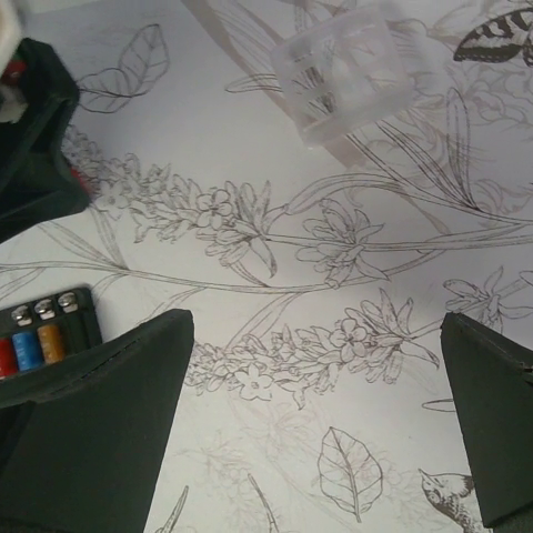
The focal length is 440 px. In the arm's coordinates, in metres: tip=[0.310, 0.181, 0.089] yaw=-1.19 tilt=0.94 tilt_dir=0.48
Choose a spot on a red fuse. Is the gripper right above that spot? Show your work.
Red fuse: at (2, 355)
Where the gripper would land: (334, 311)
Offset right in the picture ≈ -0.170 m
Offset up in the picture ≈ -0.022 m
Picture right, in the arm's axes = (cos(yaw), sin(yaw)) = (cos(-1.19), sin(-1.19)) = (0.372, -0.928)
Picture up, in the arm's axes = (-sin(yaw), cos(yaw)) = (0.928, 0.372)
Move = offset right · picture right + offset up · picture up = -0.170 · (0.372, -0.928) + (-0.022) · (0.928, 0.372) = (-0.084, 0.150) m
New position = tip + move = (0.310, 0.181) + (-0.084, 0.150) = (0.226, 0.331) m
Length of the move = √((-0.084)² + 0.150²) = 0.172 m
Lined up (within 0.02 m)? 0.172 ≥ 0.02, so no
